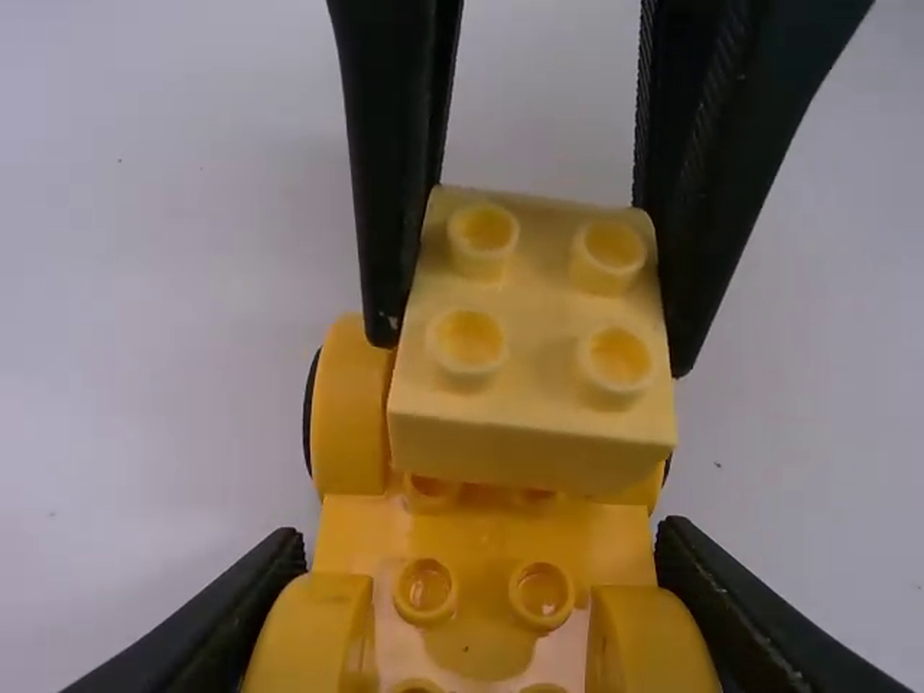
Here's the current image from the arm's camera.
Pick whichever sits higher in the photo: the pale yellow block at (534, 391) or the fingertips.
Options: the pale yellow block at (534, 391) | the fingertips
the pale yellow block at (534, 391)
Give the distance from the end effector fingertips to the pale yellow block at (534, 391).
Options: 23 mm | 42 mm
42 mm
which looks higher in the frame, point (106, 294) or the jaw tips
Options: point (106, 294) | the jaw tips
point (106, 294)
